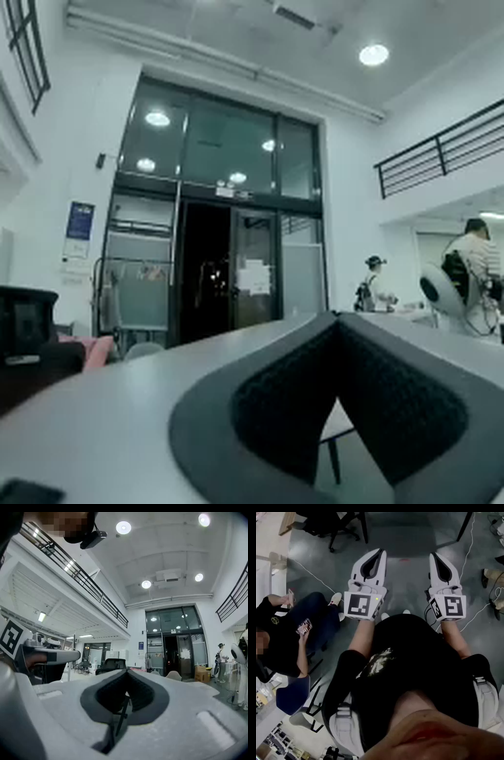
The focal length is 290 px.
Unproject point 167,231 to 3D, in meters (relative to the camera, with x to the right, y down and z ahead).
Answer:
(-1.272, -0.278, 4.527)

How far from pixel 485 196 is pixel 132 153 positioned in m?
5.846

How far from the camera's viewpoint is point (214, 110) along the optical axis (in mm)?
5037

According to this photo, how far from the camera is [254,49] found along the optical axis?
16.176ft

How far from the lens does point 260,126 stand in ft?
17.744

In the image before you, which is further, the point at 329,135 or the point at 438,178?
the point at 329,135

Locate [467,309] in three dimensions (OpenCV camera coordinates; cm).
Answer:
(143.9, 48.4, 172.3)

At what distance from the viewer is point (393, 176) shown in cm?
548.6

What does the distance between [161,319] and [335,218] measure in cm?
339.6

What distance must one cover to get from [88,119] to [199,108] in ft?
6.352

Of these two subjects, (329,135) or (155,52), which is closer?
(155,52)

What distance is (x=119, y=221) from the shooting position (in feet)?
14.009

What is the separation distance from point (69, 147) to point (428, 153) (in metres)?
5.922

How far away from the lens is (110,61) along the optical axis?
3.964 m

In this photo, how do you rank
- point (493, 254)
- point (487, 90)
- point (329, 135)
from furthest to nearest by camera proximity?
1. point (329, 135)
2. point (487, 90)
3. point (493, 254)

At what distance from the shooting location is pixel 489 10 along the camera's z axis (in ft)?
9.458

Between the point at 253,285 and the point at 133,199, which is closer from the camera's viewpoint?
the point at 133,199

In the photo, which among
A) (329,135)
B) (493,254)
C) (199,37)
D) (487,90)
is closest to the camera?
(493,254)

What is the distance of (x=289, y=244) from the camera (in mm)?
5376

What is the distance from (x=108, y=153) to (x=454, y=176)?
549.4 cm

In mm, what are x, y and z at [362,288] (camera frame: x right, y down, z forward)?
(1602, 591, 4248)

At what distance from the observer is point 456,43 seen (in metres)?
3.705

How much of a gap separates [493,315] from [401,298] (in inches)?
174.03
